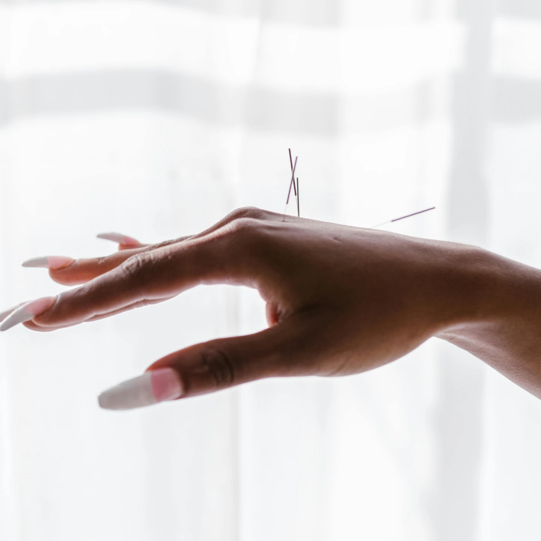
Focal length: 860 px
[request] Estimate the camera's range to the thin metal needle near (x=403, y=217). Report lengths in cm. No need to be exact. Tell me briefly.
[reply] Roughly 34 cm from the viewpoint.
